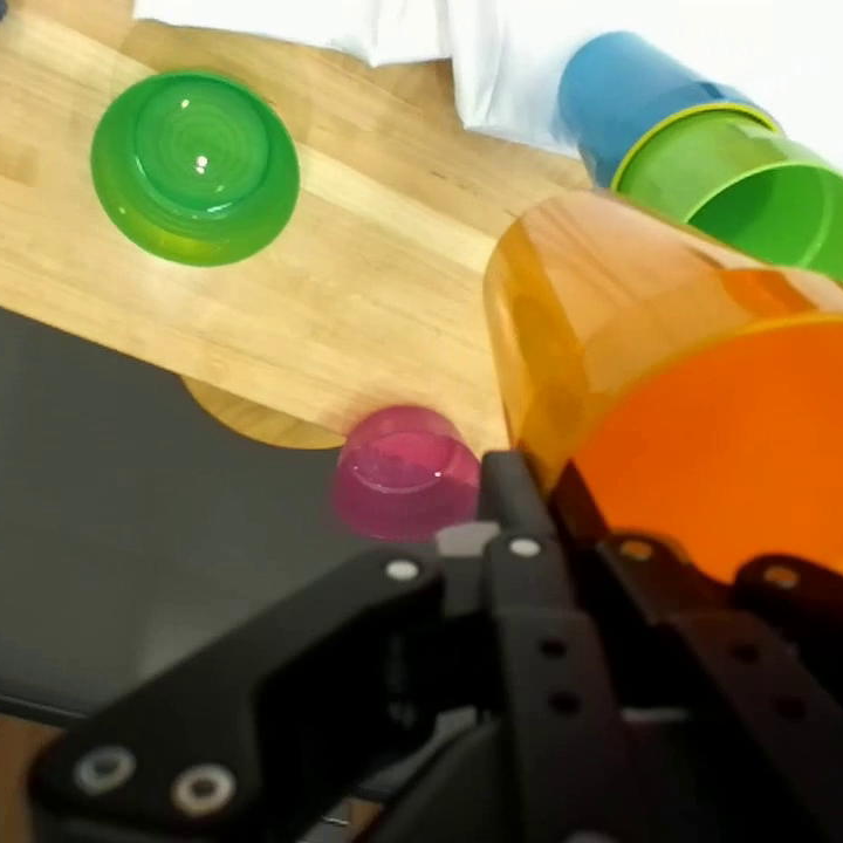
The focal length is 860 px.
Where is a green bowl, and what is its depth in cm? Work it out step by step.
Pixel: (194, 168)
Opposite edges: (90, 168), (299, 168)
Span in the image = 299 - 90 = 209 px
Physical span ≈ 11.8 cm
Distance = focal length · physical span / span in the image = 860 · 11.8 / 209 = 48.6 cm
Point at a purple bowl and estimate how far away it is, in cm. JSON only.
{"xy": [408, 474], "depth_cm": 70.1}
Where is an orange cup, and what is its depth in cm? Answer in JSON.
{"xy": [823, 434], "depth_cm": 20.8}
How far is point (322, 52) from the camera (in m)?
0.498
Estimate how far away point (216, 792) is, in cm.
8.5
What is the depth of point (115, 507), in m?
2.022
